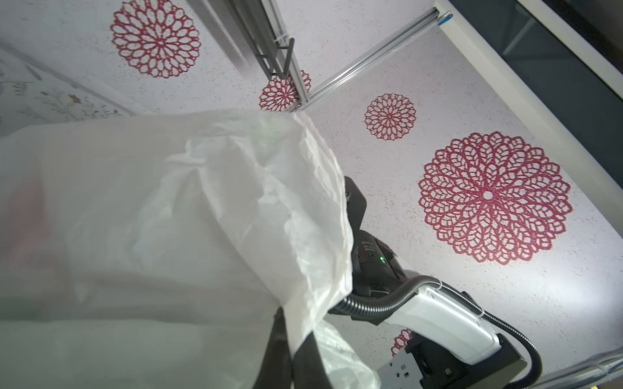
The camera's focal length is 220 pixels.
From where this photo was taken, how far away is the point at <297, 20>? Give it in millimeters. about 556 mm
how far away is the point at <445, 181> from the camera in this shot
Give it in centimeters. about 68.5 cm
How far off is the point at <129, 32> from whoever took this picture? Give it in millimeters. about 428 mm
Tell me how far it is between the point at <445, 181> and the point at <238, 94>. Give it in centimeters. about 70.2 cm
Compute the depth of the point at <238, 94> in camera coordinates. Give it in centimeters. about 68.7 cm
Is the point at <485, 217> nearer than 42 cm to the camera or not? no
